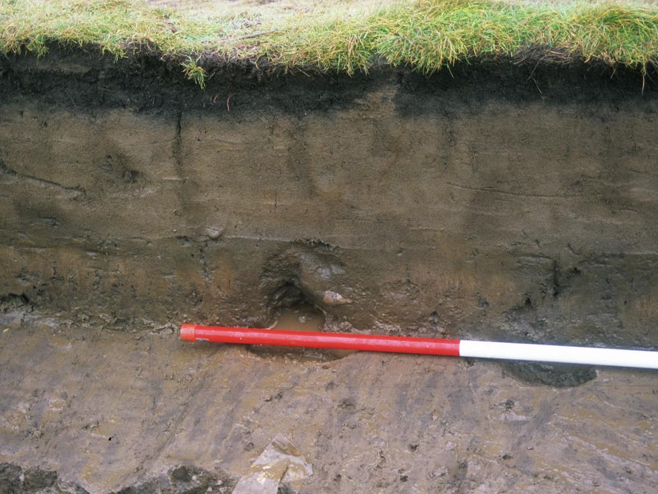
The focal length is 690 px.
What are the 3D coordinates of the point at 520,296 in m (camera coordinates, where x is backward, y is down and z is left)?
(-2.89, 0.21, -0.80)

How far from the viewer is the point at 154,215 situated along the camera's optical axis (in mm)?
2963

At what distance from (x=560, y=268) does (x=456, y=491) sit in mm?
1011

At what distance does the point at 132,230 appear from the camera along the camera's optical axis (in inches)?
118

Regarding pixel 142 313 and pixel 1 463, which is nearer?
pixel 1 463

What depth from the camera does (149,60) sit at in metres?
2.75

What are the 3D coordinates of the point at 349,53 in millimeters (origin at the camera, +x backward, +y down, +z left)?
(-2621, -738, -78)

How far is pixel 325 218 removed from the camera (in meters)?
2.88

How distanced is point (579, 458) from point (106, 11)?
2.59 metres

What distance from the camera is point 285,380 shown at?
286cm

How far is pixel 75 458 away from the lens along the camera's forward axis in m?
2.64

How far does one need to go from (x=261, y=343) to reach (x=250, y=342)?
0.15 feet

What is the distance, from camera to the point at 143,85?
2.80m

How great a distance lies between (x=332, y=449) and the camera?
2.58 m

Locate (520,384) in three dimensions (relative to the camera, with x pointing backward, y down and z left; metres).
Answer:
(-2.75, 0.55, -0.76)

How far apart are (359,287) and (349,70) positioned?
3.05ft

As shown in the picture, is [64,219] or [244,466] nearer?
[244,466]

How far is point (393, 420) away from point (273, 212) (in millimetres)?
979

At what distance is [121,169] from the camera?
292cm

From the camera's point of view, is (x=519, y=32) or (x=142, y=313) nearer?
(x=519, y=32)

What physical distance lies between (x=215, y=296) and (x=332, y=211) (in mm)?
671
